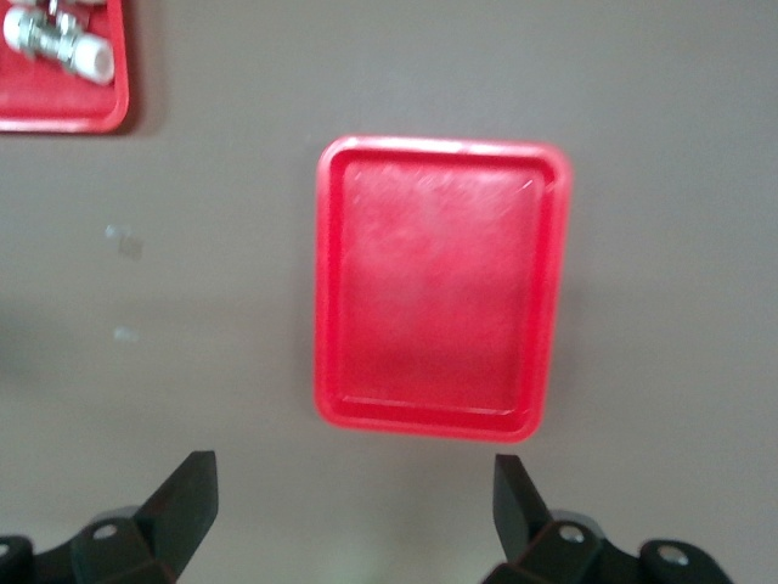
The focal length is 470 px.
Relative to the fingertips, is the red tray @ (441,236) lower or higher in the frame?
higher
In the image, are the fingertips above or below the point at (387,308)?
below
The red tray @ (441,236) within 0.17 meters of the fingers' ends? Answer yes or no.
no
